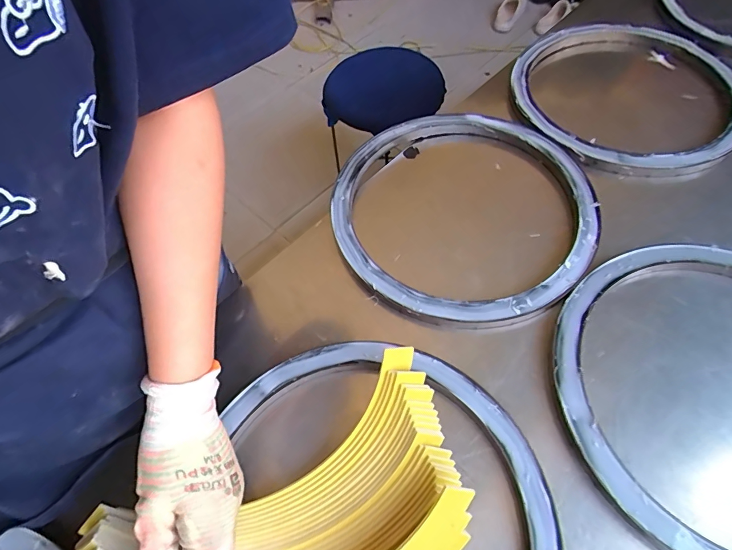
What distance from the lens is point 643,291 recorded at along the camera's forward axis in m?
0.474

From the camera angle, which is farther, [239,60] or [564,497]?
[564,497]

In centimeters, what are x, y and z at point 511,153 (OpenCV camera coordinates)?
(21.6, -18.1, 60.9)

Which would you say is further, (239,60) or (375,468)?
(375,468)

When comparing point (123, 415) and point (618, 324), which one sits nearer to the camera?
point (123, 415)

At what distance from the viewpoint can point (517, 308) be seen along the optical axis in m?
0.459

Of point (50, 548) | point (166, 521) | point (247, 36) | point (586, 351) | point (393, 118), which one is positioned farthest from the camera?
point (393, 118)

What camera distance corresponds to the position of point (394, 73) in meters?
1.081

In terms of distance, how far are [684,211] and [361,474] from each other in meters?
0.523

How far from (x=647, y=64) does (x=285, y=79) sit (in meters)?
1.507

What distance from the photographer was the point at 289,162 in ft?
5.986

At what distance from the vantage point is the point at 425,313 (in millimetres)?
466

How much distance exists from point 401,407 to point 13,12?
0.334 m

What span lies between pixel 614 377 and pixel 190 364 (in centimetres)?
41.7

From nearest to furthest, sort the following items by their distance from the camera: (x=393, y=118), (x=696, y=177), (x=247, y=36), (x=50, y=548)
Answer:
(x=247, y=36)
(x=50, y=548)
(x=696, y=177)
(x=393, y=118)

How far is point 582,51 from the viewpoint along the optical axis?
0.717 m

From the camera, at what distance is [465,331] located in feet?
1.528

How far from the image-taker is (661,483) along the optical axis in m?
0.385

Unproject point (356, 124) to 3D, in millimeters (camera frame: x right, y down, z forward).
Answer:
(-25, -406, 1105)

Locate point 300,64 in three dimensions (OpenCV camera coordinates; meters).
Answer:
(-0.293, -0.936, 1.829)

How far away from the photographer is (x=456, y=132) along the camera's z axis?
0.614m

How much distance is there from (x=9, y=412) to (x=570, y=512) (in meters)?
0.442

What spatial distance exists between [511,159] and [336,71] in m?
0.665
